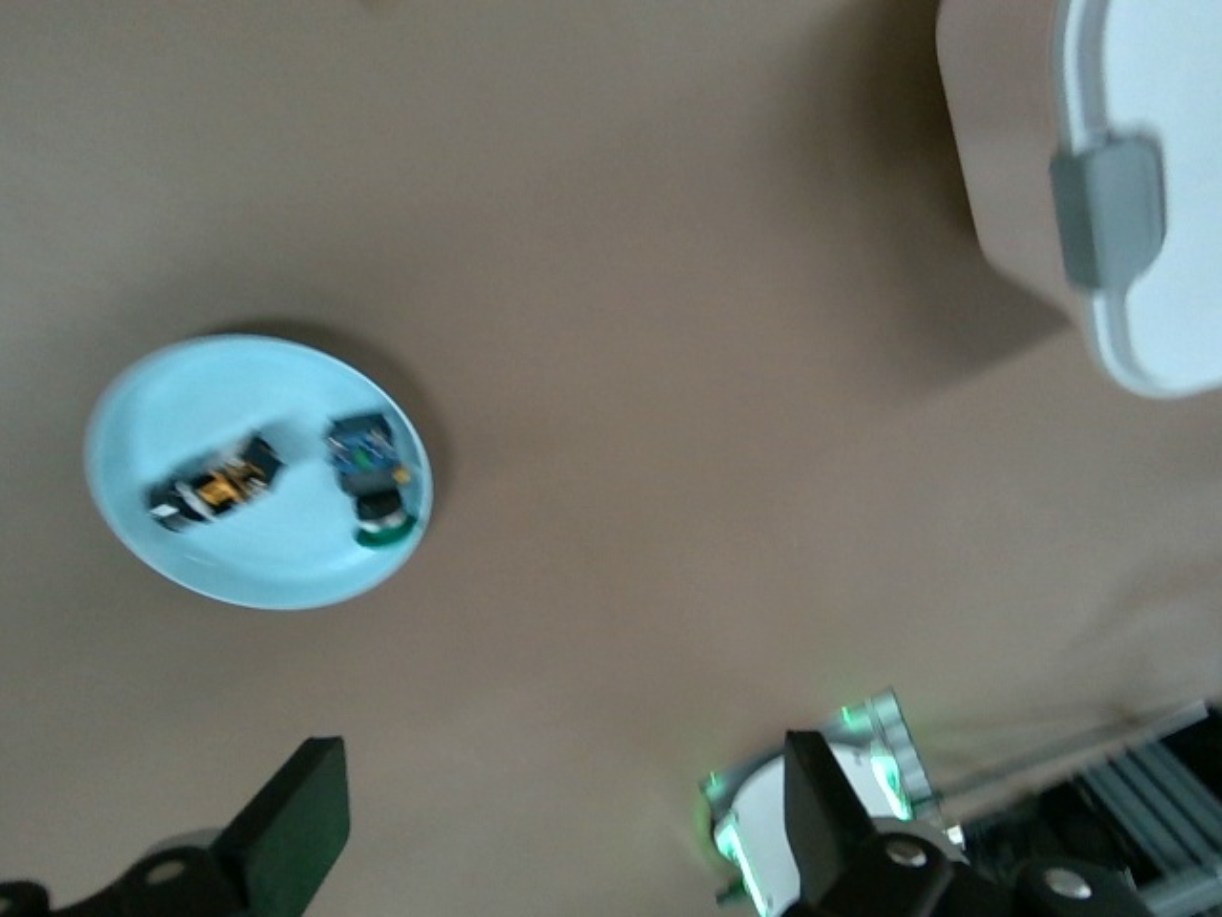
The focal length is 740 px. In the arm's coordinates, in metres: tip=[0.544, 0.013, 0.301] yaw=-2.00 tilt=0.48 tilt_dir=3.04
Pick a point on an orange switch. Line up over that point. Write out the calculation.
Orange switch: at (214, 491)
Going straight down, the gripper lands at: (506, 302)
Gap right in the image ≈ -0.172 m
Gap up in the image ≈ -0.082 m
Image right, in the arm's axes = (cos(yaw), sin(yaw)) = (cos(-2.00), sin(-2.00)) = (-0.416, -0.909)
Image up, in the arm's axes = (-sin(yaw), cos(yaw)) = (0.909, -0.416)
Move = gap right * image right + gap up * image up = -0.172 * (-0.416, -0.909) + (-0.082) * (0.909, -0.416) = (-0.003, 0.190) m
New position = tip + move = (0.544, 0.013) + (-0.003, 0.190) = (0.541, 0.203) m
Distance to move = sqrt((-0.003)^2 + 0.190^2) = 0.190 m
Lined up to begin with (within 0.02 m)? 0.190 >= 0.02, so no
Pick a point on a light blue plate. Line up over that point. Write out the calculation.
Light blue plate: at (268, 572)
Going straight down, the gripper lands at: (506, 302)
Gap right in the image ≈ -0.173 m
Gap up in the image ≈ -0.167 m
Image right, in the arm's axes = (cos(yaw), sin(yaw)) = (cos(-2.00), sin(-2.00)) = (-0.416, -0.909)
Image up, in the arm's axes = (-sin(yaw), cos(yaw)) = (0.909, -0.416)
Move = gap right * image right + gap up * image up = -0.173 * (-0.416, -0.909) + (-0.167) * (0.909, -0.416) = (-0.080, 0.227) m
New position = tip + move = (0.544, 0.013) + (-0.080, 0.227) = (0.464, 0.240) m
Distance to move = sqrt((-0.080)^2 + 0.227^2) = 0.241 m
Lined up to begin with (within 0.02 m)? 0.241 >= 0.02, so no
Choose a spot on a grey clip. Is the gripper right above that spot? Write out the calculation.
Grey clip: at (1108, 205)
Going straight down, the gripper lands at: (506, 302)
Gap right in the image ≈ 0.239 m
Gap up in the image ≈ 0.072 m
Image right, in the arm's axes = (cos(yaw), sin(yaw)) = (cos(-2.00), sin(-2.00)) = (-0.416, -0.909)
Image up, in the arm's axes = (-sin(yaw), cos(yaw)) = (0.909, -0.416)
Move = gap right * image right + gap up * image up = 0.239 * (-0.416, -0.909) + 0.072 * (0.909, -0.416) = (-0.034, -0.247) m
New position = tip + move = (0.544, 0.013) + (-0.034, -0.247) = (0.510, -0.234) m
Distance to move = sqrt((-0.034)^2 + (-0.247)^2) = 0.249 m
Lined up (within 0.02 m)? 0.249 >= 0.02, so no
